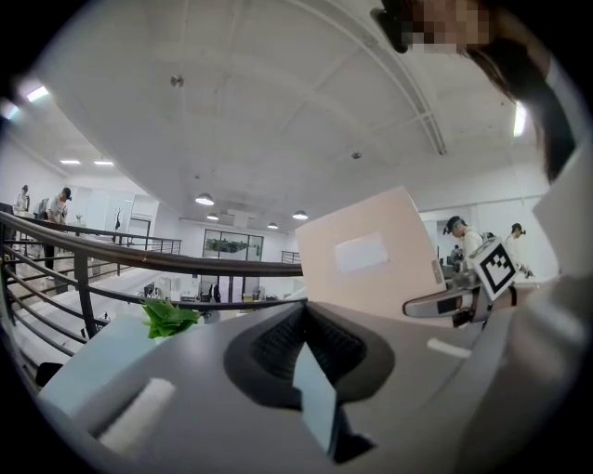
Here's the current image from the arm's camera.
Input: Which sits closer to the camera, the spot at (274,288) or the spot at (280,163), in this frame?
Output: the spot at (280,163)
Input: The spot at (339,180) and the spot at (274,288): distance, in m?
Output: 5.5 metres
Input: What's the distance from my viewpoint to the spot at (206,226), in m?
Output: 6.0 metres
Input: Estimate the distance between the camera and the spot at (390,155). Use m.
Output: 2.8 metres
Input: depth check: the spot at (192,284) vs the spot at (237,115), which is farther
Output: the spot at (192,284)
